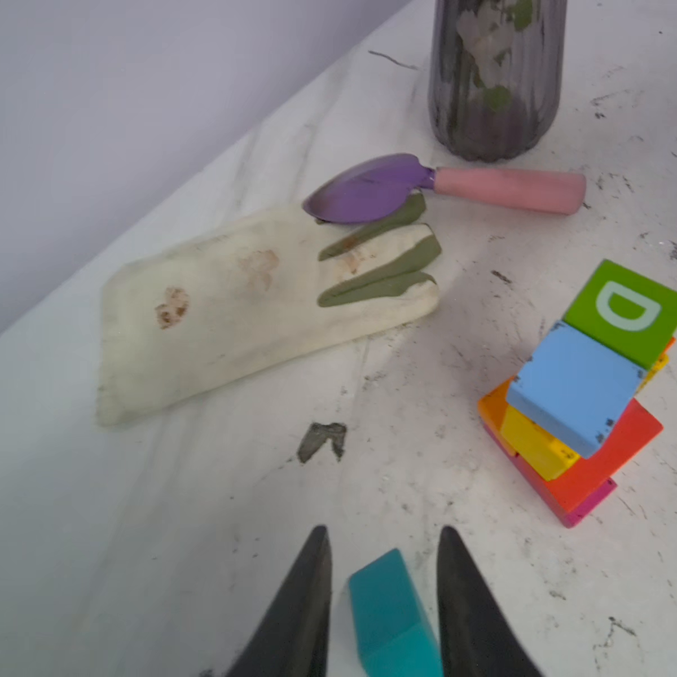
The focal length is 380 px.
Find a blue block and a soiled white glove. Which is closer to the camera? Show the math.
Blue block: at (394, 638), depth ≈ 15.6 cm
Soiled white glove: at (244, 299), depth ≈ 27.4 cm
Depths: 15.6 < 27.4
Answer: blue block
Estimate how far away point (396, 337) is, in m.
0.25
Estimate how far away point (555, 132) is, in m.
0.31
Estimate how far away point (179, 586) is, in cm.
20.6
